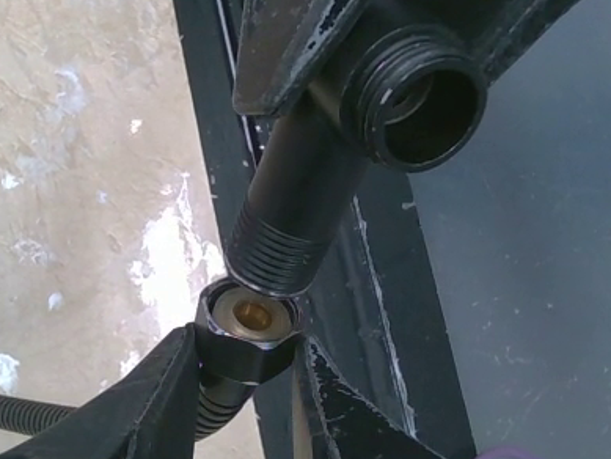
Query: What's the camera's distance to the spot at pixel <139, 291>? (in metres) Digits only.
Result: 0.373
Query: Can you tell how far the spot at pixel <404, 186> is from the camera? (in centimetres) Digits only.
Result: 46.1
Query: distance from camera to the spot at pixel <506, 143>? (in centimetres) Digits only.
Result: 51.2
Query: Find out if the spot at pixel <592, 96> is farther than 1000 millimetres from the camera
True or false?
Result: false
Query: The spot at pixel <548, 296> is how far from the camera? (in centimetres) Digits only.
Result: 48.8
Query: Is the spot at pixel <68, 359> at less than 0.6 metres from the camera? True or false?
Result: true
